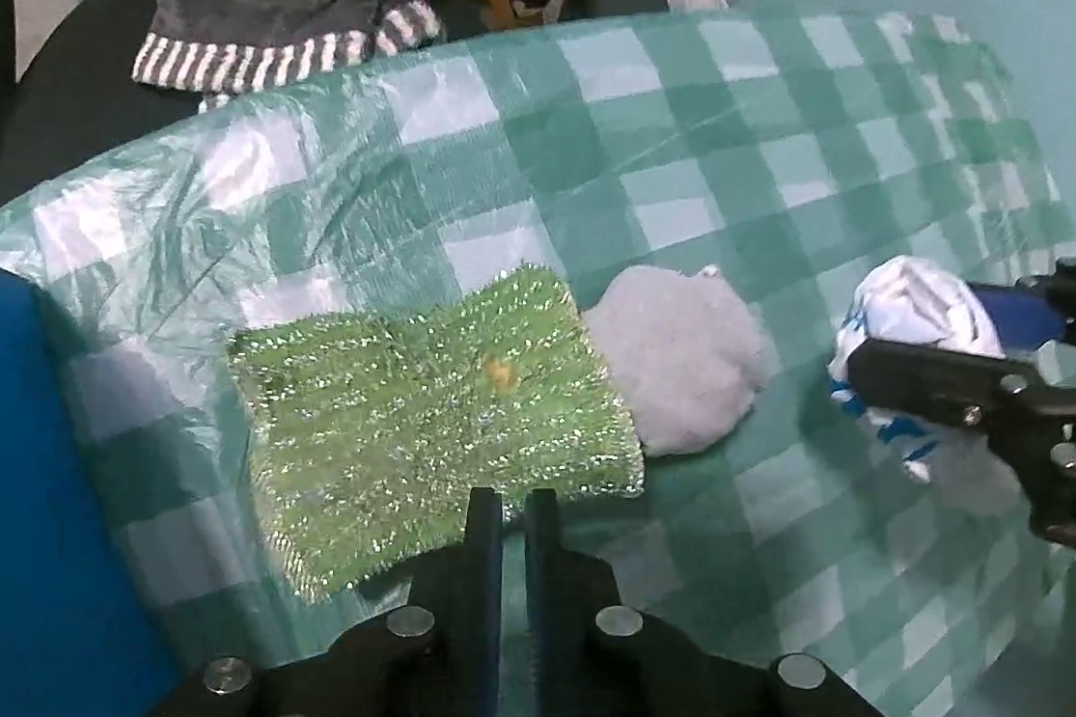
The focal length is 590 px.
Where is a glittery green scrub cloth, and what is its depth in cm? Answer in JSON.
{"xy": [411, 415], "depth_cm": 15.1}
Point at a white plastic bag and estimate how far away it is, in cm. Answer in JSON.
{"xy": [913, 300], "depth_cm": 13.1}
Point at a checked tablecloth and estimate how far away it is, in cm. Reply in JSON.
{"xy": [798, 135], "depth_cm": 22.9}
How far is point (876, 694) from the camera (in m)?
0.213
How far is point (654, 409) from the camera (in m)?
0.161
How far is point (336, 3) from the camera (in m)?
0.392
